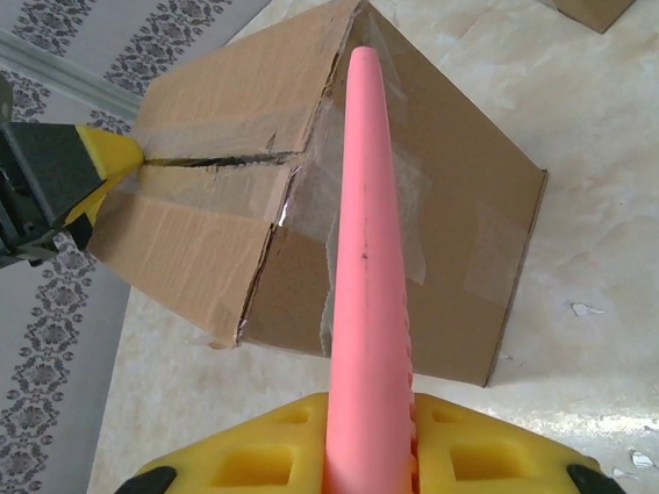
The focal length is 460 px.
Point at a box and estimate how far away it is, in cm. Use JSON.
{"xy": [220, 229], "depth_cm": 17.9}
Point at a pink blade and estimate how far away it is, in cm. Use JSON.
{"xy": [370, 423], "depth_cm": 6.6}
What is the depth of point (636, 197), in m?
0.235
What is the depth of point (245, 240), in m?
0.163
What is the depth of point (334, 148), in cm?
16.1
